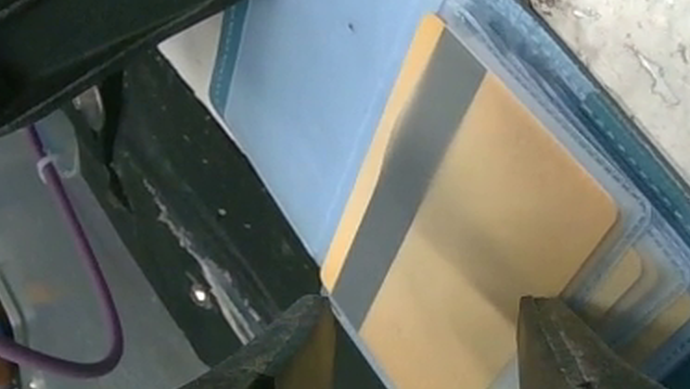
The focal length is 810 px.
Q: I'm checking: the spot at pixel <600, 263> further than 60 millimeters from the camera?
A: Yes.
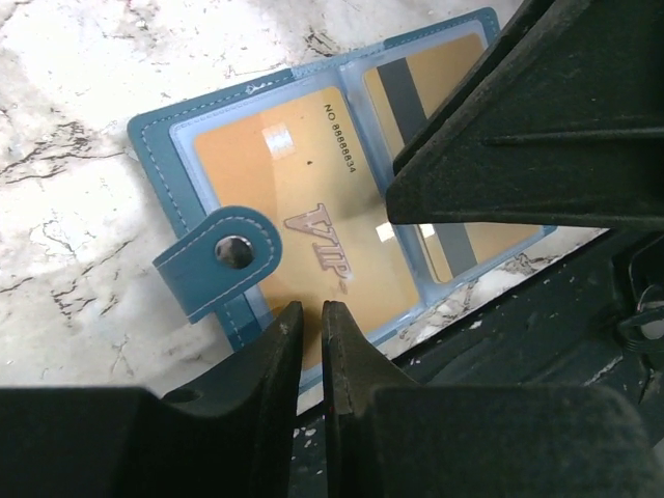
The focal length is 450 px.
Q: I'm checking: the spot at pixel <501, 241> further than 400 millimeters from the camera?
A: No.
